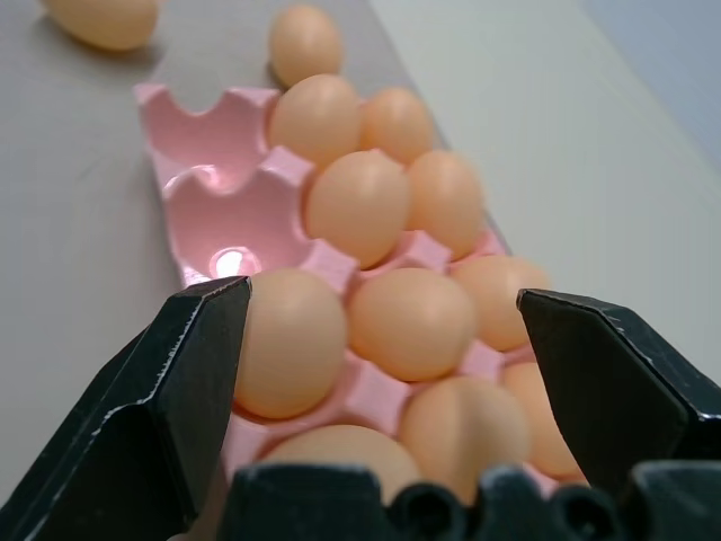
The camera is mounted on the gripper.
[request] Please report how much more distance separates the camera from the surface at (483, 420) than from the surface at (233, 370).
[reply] 4.6 centimeters
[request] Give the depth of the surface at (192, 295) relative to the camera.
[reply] 7.6 centimeters
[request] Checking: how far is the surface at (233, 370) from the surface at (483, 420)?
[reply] 8.2 centimeters
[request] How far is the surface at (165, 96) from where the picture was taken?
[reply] 16.2 centimeters
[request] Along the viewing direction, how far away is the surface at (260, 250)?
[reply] 17.2 centimeters
